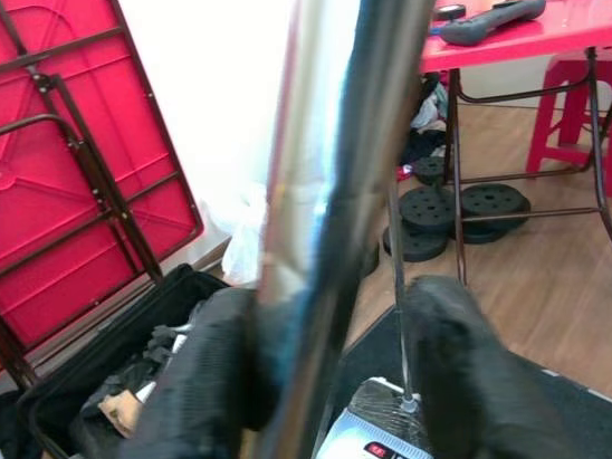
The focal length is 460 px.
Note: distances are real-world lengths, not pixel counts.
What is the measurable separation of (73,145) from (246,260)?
0.57 m

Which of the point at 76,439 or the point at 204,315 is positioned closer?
the point at 204,315

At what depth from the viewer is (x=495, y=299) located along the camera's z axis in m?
1.22

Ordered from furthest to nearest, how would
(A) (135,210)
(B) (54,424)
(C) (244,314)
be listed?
(A) (135,210)
(B) (54,424)
(C) (244,314)

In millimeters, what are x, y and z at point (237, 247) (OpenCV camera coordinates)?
(-209, 55, 1378)

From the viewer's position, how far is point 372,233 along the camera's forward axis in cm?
7.5

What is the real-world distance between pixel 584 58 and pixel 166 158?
4.122ft

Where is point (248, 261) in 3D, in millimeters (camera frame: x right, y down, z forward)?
(-174, 99, 1370)

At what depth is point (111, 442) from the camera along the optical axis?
830 millimetres

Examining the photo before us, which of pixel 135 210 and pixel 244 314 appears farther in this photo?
pixel 135 210

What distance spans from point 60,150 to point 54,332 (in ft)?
1.48

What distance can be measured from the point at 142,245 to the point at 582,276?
1207 mm

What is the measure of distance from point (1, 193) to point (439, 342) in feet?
3.73

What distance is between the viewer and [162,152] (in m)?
1.25

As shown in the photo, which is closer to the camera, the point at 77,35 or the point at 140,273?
the point at 77,35

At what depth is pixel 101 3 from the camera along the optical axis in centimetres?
105.4

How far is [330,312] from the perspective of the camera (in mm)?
76

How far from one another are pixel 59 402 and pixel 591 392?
109.9 cm

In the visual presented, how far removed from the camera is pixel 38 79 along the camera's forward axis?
981mm

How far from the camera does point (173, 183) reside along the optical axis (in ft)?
4.27

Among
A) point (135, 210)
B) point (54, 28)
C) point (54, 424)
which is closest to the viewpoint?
point (54, 424)

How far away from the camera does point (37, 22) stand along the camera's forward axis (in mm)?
967

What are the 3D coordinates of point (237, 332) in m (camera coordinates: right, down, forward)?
(-0.012, 0.019, 0.082)
